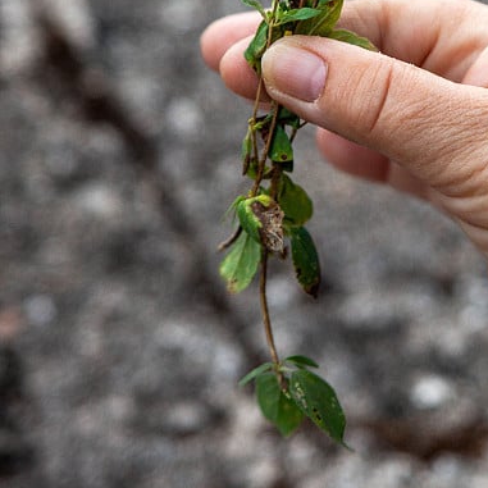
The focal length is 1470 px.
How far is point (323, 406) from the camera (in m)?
0.360
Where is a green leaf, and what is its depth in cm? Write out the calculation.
Position in the image: (318, 404)
Edge pixels: (295, 372), (342, 443)
Size in pixels = sqrt((342 - 295)^2 + (443 - 372)^2) = 85 px
Real size: about 2.1 cm
Depth = focal length * real size / size in pixels = 1470 * 2.1 / 85 = 36.3 cm
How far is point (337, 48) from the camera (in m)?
0.349
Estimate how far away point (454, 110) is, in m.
0.350
